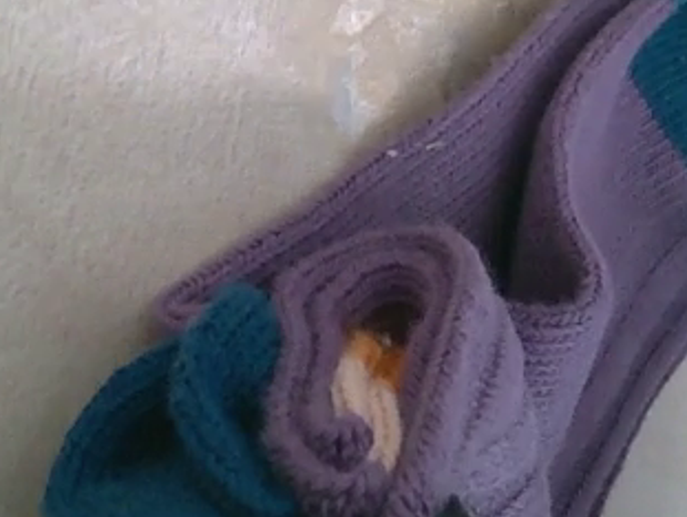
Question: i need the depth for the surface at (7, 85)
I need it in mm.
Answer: 83 millimeters or so.

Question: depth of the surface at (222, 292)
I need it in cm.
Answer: Roughly 9.6 centimeters.

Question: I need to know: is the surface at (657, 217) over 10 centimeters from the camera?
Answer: Yes

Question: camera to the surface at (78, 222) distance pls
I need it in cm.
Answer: About 9.0 centimeters from the camera.

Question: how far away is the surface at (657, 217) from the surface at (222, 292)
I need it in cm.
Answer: ~8.4 centimeters

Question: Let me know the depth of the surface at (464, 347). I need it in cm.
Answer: About 9.0 centimeters from the camera.

